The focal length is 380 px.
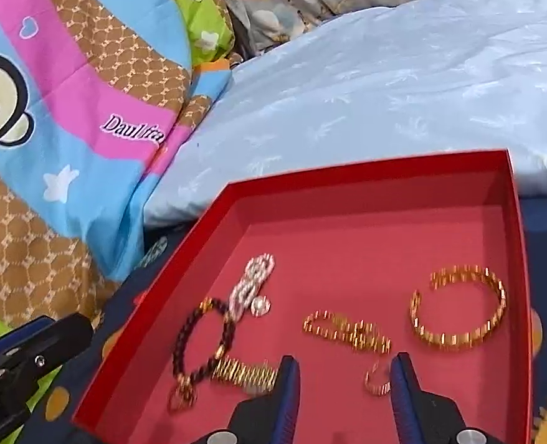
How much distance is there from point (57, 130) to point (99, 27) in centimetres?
24.7

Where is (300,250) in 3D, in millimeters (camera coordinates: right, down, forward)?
(22, 23, 312)

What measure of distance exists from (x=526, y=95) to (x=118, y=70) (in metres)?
0.616

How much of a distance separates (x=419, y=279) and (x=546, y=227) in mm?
102

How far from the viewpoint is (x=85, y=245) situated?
39.4 cm

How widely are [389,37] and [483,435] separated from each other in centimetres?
78.3

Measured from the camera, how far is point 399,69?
492 millimetres

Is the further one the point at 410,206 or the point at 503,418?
the point at 410,206

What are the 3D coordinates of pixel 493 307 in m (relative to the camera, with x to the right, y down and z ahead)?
(0.125, 0.047, 0.191)

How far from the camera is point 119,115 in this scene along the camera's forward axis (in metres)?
0.568

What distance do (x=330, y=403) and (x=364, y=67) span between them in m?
0.508

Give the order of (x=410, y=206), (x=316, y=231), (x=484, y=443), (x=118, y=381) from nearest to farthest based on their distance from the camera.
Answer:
(x=484, y=443) → (x=118, y=381) → (x=410, y=206) → (x=316, y=231)

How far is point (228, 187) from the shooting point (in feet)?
1.166

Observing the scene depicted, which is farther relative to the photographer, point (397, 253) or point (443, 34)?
point (443, 34)

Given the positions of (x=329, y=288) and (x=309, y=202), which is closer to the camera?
(x=329, y=288)

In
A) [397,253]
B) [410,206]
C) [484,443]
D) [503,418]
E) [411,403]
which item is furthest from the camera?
[410,206]

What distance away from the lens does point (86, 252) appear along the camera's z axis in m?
0.393

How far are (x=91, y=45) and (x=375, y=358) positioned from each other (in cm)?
68.0

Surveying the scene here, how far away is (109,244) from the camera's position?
0.424 metres

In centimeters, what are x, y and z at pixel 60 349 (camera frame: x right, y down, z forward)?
(-10.3, 5.4, 15.4)

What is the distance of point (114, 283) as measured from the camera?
0.419 metres

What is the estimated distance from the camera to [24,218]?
41.5 cm

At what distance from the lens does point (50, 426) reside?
273 mm
